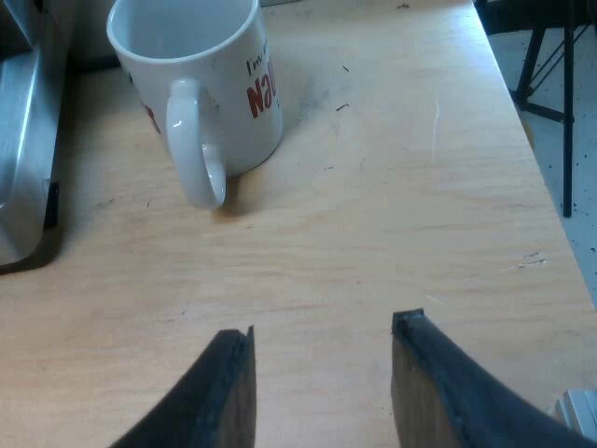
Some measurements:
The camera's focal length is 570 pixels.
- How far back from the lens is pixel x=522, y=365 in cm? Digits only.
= 27.0
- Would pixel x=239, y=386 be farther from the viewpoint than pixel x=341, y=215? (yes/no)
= no
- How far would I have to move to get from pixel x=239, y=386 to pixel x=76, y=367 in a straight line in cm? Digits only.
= 22.1
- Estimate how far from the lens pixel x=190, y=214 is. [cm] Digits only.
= 34.2
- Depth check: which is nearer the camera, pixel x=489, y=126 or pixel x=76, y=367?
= pixel x=76, y=367
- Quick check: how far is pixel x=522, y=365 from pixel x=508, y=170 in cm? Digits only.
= 11.7
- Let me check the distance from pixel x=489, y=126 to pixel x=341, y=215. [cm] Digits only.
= 10.9
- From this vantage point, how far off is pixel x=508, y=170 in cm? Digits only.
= 33.1
